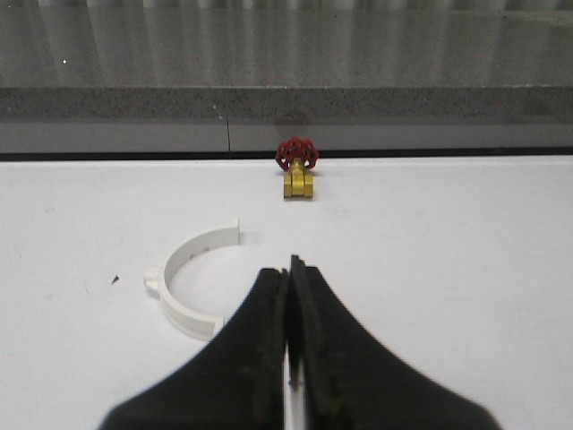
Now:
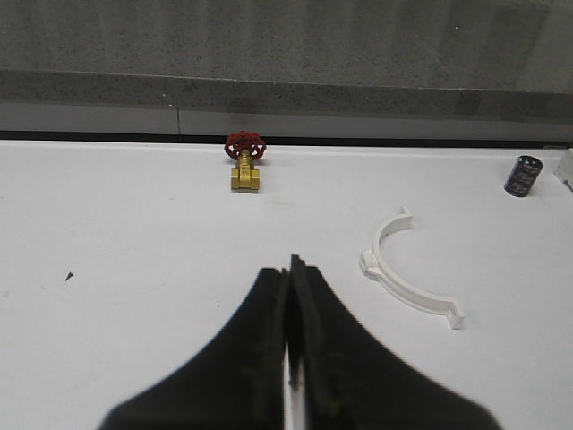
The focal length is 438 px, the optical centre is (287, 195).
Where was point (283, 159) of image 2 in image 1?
[340, 170]
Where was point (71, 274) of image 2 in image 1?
[117, 278]
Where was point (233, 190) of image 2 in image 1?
[285, 198]
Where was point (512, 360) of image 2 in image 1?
out of view
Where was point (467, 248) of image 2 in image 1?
[559, 250]
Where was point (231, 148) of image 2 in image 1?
[283, 159]
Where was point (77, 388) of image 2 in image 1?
[119, 392]
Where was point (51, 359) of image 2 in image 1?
[92, 362]
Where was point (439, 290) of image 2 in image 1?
[533, 294]
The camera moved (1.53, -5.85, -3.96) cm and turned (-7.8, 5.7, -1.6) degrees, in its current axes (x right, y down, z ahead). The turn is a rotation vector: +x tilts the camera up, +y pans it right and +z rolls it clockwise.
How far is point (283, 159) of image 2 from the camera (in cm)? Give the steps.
Same point in image 1: (340, 170)
Lens distortion: small
With the camera's turn undone = (340, 170) rotated by (7.8, -5.7, 1.6) degrees = (298, 111)
Parallax in y = 111 - 159 = -48 px
Pixels from centre = 111 - 195 = -84 px
Depth = (focal length * move down - pixels from centre * move ahead) / parallax = (438 * (-5.85) - (-84) * (-3.96)) / (-48) = (-2562.3 - 332.64) / (-48) = -2894.94 / (-48) = 60.3 cm
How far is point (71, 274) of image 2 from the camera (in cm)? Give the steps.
Same point in image 1: (117, 278)
Lens distortion: small
With the camera's turn undone = (117, 278) rotated by (7.8, -5.7, 1.6) degrees = (66, 214)
Parallax in y = 214 - 274 = -60 px
Pixels from centre = 214 - 195 = 19 px
Depth = (focal length * move down - pixels from centre * move ahead) / parallax = (438 * (-5.85) - 19 * (-3.96)) / (-60) = (-2562.3 - (-75.24)) / (-60) = -2487.06 / (-60) = 41.5 cm
